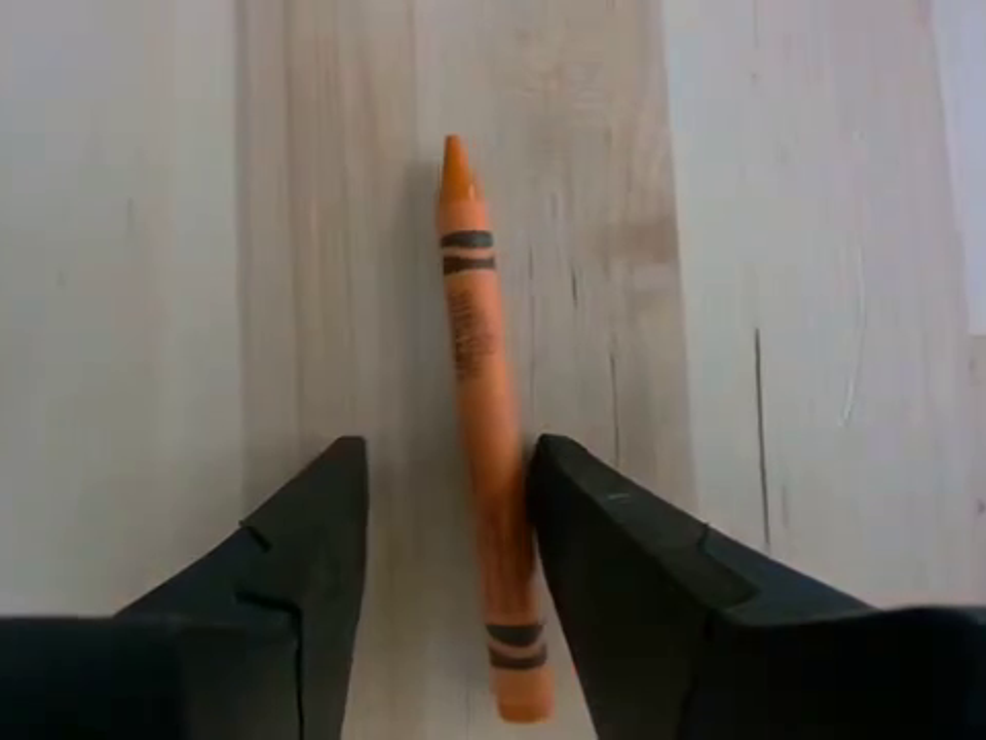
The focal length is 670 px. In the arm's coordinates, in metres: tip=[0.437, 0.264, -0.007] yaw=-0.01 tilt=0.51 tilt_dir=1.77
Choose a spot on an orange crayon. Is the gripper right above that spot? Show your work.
Orange crayon: at (481, 412)
Going straight down, the gripper lands at: (468, 480)
Error right in the image ~ 0.002 m
Error up in the image ~ 0.010 m
Image right, in the arm's axes = (cos(yaw), sin(yaw)) = (cos(-0.01), sin(-0.01)) = (1.000, -0.010)
Image up, in the arm's axes = (-sin(yaw), cos(yaw)) = (0.010, 1.000)
Move = error right * image right + error up * image up = 0.002 * (1.000, -0.010) + 0.010 * (0.010, 1.000) = (0.002, 0.010) m
Target = tip + move = (0.437, 0.264) + (0.002, 0.010) = (0.439, 0.274) m
Length of the move = sqrt(0.002**2 + 0.010**2) = 0.010 m
Lined up (within 0.02 m)? 0.010 < 0.02, so yes
